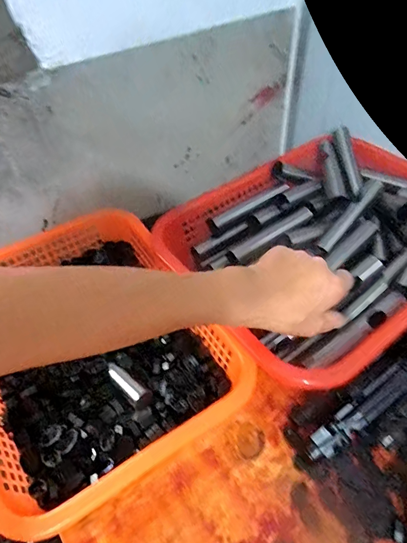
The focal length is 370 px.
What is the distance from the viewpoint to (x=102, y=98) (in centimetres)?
47.8

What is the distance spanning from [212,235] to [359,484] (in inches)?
13.25

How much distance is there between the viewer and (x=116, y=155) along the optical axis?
1.755ft

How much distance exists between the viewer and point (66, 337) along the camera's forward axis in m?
0.268

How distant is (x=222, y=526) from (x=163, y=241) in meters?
0.327

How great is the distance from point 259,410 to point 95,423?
17.7 centimetres

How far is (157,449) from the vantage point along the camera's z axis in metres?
0.309

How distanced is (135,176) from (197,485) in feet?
1.390

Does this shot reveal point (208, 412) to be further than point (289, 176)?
No

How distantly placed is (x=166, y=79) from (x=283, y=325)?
38.0 centimetres

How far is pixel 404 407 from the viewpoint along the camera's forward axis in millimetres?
367

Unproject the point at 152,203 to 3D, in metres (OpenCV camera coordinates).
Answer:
(-0.085, -0.113, 0.619)

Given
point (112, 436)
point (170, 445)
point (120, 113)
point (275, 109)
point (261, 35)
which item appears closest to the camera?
point (170, 445)

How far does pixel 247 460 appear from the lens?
38.3 cm

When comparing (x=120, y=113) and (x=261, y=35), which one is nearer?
(x=120, y=113)

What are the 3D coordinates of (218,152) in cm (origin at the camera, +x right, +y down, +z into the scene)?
(2.6, -20.6, 64.3)

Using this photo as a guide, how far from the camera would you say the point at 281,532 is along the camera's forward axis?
342 millimetres

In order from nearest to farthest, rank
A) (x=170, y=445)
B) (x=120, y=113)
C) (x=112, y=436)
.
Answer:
(x=170, y=445), (x=112, y=436), (x=120, y=113)

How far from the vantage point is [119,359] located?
0.422m

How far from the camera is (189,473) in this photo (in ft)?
1.234

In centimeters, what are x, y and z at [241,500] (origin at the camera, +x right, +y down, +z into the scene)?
(3.7, 22.0, 35.8)

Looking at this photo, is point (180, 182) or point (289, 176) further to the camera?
point (180, 182)

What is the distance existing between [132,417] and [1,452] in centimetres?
11.9
